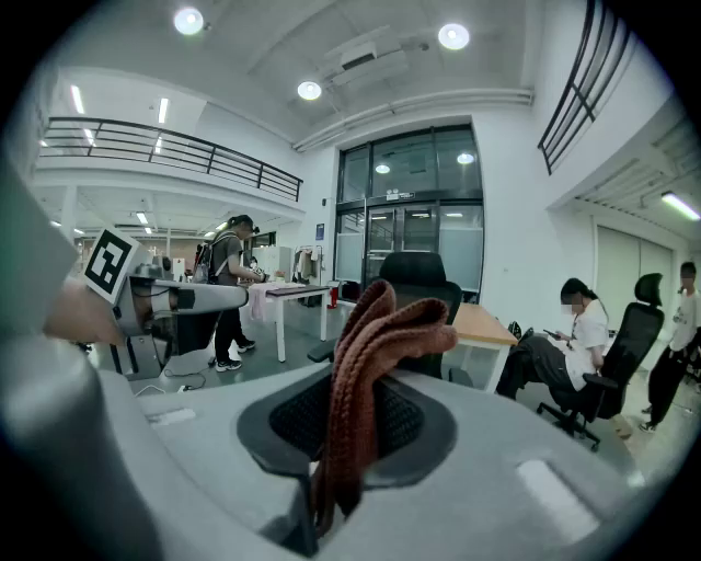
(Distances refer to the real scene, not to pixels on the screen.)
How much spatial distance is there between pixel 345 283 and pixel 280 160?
12.659ft

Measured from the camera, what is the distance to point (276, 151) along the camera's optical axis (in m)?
3.56

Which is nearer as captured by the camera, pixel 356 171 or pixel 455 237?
pixel 455 237

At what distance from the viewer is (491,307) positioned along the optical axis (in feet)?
7.65

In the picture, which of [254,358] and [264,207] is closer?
[254,358]

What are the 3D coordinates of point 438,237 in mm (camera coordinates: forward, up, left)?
(2959, 931, -1693)

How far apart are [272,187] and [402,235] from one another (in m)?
3.41

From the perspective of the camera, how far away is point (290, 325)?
2.55 m

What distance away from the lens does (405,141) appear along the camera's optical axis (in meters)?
3.11

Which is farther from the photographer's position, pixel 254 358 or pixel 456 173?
pixel 456 173

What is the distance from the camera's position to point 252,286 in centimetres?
164.0

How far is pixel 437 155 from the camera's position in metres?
2.81

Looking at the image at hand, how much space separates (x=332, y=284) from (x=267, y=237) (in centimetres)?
359.9

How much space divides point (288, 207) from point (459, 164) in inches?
161.61

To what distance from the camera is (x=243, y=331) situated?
2.15m

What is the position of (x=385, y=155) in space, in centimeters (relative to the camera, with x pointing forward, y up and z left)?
(342.2, 318.3, -81.2)

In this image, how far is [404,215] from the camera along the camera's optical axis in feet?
10.78
